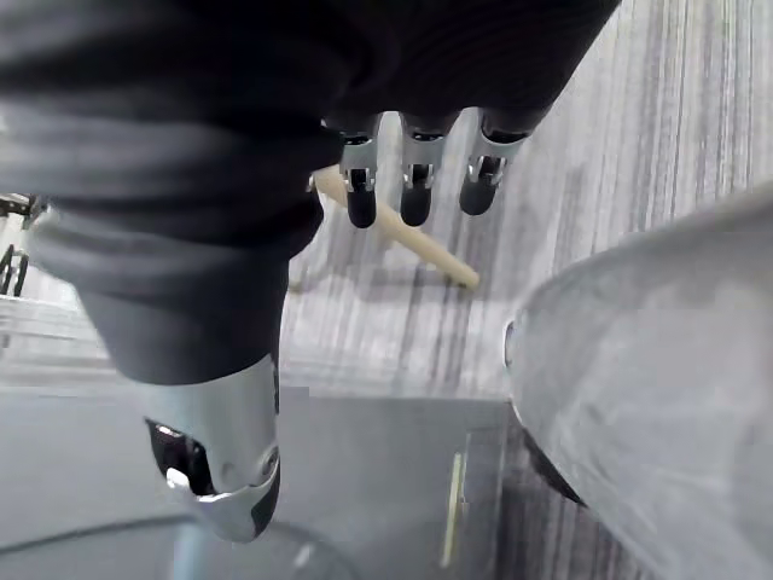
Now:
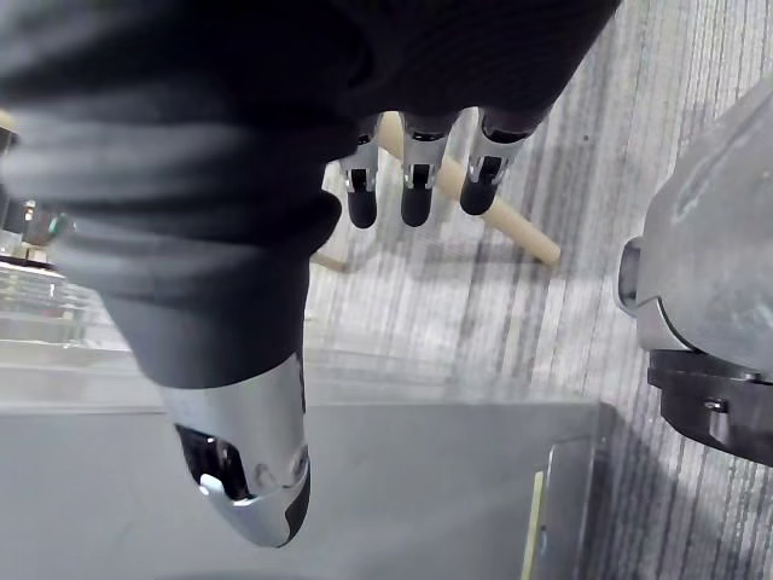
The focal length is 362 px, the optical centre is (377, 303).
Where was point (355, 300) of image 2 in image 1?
[308, 318]
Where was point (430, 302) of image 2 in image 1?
[376, 321]
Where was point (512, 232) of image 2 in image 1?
[440, 262]
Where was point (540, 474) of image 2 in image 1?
[459, 455]
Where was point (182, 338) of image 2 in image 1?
on the gripper
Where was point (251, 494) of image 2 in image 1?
on the gripper
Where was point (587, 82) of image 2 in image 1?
hidden
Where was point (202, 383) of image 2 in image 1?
on the gripper
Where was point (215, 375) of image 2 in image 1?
on the gripper
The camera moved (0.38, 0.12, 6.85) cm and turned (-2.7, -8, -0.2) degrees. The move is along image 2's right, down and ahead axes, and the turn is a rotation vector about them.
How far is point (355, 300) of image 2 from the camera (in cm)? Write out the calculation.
Same point in image 1: (308, 318)
Lens distortion: small
With the camera's turn undone = (308, 318) rotated by (2.7, 8, 0.2) degrees = (359, 301)
Disparity in x = 359 - 355 = 4 px, too small to triangulate
Estimated depth ≈ 65.2 cm
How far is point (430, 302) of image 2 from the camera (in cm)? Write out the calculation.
Same point in image 1: (376, 321)
Lens distortion: small
With the camera's turn undone = (376, 321) rotated by (2.7, 8, 0.2) degrees = (427, 304)
Disparity in x = 427 - 430 = -3 px, too small to triangulate
Estimated depth ≈ 53.7 cm
